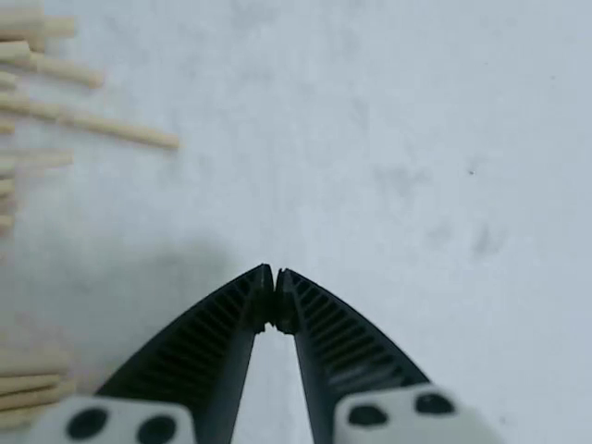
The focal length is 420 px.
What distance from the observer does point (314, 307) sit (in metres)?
0.110

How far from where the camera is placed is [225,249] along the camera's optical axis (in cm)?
15.6

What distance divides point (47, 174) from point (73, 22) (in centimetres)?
5.4

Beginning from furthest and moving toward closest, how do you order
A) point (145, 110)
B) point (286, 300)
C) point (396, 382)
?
1. point (145, 110)
2. point (286, 300)
3. point (396, 382)

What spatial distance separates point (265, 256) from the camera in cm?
16.0

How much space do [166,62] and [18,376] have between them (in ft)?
0.384

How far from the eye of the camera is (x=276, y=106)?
16.9cm

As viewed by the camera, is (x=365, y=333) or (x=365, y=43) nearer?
(x=365, y=333)

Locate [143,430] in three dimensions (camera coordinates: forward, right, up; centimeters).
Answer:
(7.2, -2.8, -3.6)

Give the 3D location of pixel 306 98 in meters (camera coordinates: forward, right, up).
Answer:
(0.174, 0.000, 0.052)

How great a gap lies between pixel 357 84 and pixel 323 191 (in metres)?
0.051

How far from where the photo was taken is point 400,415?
74 millimetres

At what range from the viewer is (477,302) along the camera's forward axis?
0.629 ft

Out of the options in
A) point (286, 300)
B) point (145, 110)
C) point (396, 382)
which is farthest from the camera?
point (145, 110)

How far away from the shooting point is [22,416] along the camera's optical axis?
0.404 feet

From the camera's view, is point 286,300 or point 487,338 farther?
point 487,338

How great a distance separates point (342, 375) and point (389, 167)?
0.115 metres

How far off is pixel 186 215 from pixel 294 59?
0.079 m

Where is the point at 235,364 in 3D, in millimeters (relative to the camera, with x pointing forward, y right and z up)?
(100, -17, -34)

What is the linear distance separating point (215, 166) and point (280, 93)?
0.041 metres

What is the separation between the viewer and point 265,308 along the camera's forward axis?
0.123 metres

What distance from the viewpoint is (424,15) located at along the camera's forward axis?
20.1 centimetres

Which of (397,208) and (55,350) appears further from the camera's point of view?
(397,208)
